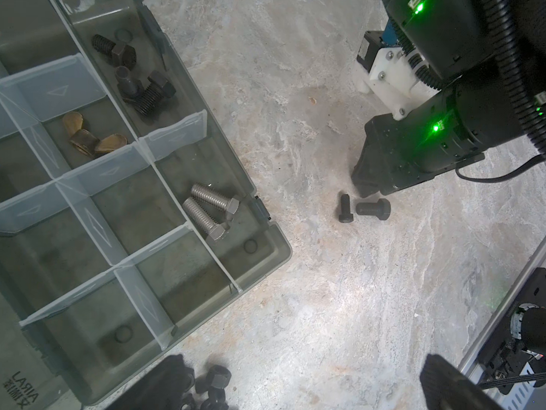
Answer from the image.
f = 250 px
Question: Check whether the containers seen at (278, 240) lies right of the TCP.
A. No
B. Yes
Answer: A.

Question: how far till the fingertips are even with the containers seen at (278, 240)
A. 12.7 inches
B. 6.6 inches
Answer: B.

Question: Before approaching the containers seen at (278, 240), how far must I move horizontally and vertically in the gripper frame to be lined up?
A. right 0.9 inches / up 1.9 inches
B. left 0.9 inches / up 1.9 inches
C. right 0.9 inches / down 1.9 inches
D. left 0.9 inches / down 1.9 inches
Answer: D.

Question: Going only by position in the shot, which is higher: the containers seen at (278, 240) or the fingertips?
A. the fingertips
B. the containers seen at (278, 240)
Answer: B.

